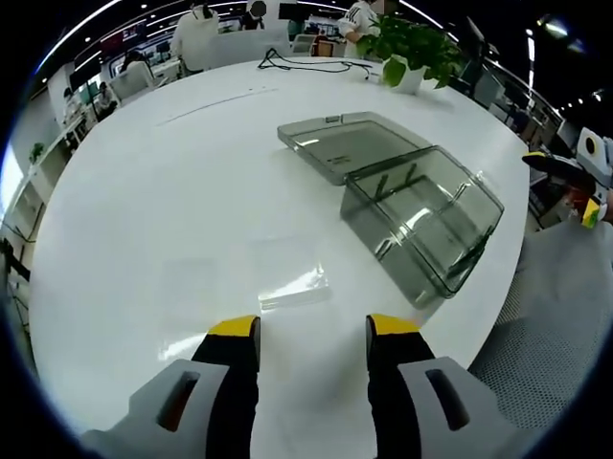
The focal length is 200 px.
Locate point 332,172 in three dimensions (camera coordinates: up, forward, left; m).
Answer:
(0.045, 0.160, -0.017)

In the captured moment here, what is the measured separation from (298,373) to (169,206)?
0.651 ft

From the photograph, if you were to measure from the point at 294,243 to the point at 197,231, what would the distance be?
0.089 metres

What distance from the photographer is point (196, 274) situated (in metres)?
0.140

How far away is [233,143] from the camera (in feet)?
0.796

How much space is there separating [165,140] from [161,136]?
3.0 centimetres

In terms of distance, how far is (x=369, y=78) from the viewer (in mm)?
561

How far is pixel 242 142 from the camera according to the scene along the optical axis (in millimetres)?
245

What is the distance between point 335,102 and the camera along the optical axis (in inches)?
13.94

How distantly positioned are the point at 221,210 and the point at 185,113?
328 mm

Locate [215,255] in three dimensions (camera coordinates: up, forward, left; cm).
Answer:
(-2.3, 15.1, 7.8)

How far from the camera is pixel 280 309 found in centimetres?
13.2

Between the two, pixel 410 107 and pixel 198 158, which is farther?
pixel 410 107

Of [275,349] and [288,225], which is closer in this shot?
[275,349]

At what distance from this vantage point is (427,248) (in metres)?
0.168

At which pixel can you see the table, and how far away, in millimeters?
(192, 163), 216 millimeters

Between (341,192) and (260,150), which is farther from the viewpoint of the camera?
(260,150)

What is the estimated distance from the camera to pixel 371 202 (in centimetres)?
13.4
